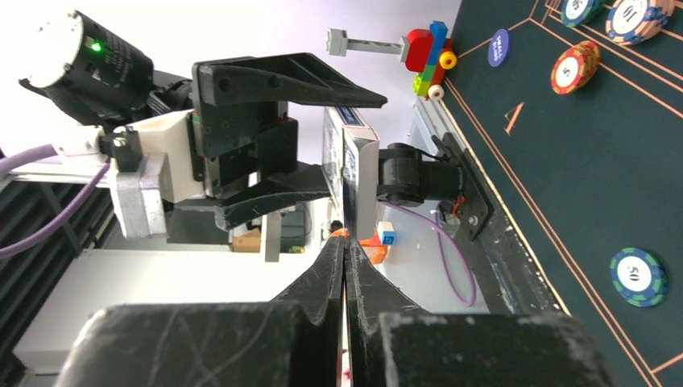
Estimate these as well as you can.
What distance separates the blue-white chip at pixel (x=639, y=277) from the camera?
26.5 cm

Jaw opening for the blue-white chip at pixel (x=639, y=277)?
3.9 cm

